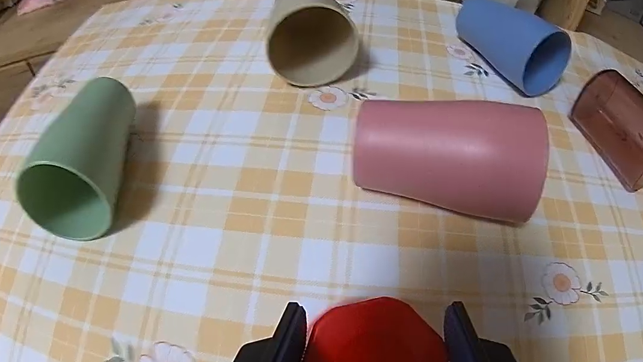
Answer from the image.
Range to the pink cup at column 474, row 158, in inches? Approximately 7 in
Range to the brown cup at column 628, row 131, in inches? Approximately 10 in
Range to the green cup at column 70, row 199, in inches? Approximately 8 in
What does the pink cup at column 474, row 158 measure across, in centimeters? Approximately 6 cm
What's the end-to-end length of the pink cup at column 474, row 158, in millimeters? Approximately 105 mm
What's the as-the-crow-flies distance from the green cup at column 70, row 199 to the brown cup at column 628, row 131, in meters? Approximately 0.43 m
